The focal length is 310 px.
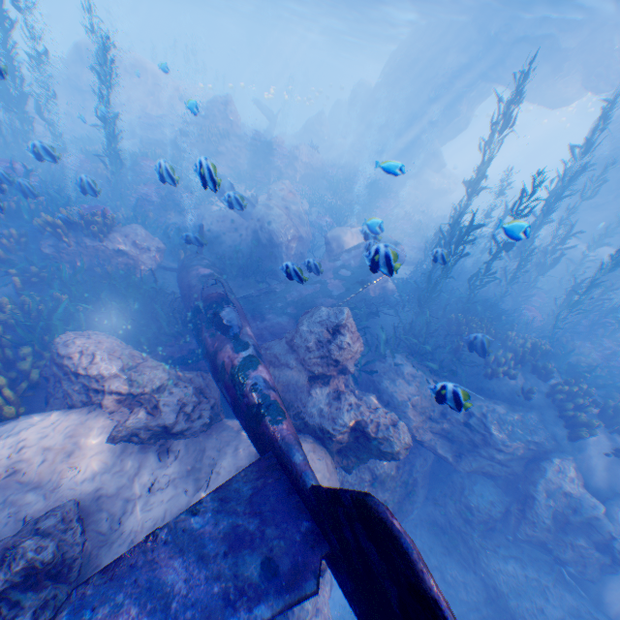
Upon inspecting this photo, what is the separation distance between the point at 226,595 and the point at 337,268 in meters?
8.66

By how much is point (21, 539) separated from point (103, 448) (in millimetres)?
1667

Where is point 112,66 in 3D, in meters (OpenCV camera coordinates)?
(-6.99, -8.63, 10.98)

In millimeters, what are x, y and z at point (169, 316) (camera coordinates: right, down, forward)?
(-3886, 174, 8547)

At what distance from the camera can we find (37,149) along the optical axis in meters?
7.85

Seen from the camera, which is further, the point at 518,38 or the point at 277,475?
the point at 518,38

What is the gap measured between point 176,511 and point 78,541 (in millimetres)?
1165

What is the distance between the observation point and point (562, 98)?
21734 mm

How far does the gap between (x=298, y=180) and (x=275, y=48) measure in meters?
47.9

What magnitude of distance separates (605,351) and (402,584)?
13146mm

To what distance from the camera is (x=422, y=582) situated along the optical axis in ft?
6.88

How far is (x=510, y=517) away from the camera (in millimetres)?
8586

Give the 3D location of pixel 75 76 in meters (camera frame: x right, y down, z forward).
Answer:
(-16.29, -16.23, 21.50)

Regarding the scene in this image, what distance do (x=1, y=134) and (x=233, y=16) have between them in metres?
50.8

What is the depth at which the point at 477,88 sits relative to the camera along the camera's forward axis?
81.7ft

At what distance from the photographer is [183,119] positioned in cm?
1891

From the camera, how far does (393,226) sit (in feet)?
70.3

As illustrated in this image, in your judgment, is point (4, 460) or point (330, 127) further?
point (330, 127)

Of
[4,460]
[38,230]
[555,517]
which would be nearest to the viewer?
[4,460]

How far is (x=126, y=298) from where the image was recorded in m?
7.77

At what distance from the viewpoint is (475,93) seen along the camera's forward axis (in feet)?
82.9

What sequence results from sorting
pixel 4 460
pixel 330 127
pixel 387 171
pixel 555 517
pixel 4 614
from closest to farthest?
pixel 4 614, pixel 4 460, pixel 387 171, pixel 555 517, pixel 330 127

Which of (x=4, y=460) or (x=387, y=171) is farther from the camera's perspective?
(x=387, y=171)
